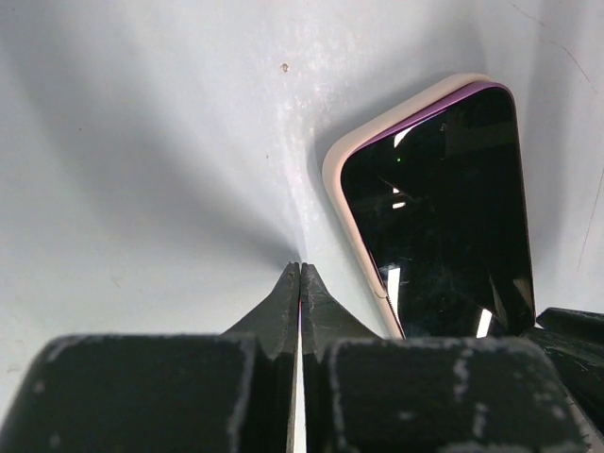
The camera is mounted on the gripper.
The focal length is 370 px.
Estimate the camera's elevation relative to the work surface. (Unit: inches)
Around 5.1 inches.
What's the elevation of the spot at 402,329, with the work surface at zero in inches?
Around 0.7 inches.
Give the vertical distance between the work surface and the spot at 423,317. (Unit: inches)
Around 0.7 inches.
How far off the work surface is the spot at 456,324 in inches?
Around 0.7 inches.
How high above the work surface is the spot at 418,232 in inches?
Around 0.7 inches.
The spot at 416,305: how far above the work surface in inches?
Around 0.7 inches.
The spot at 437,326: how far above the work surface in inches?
Around 0.7 inches.
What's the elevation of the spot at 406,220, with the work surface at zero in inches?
Around 0.7 inches.
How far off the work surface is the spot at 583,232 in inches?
Around 0.0 inches.
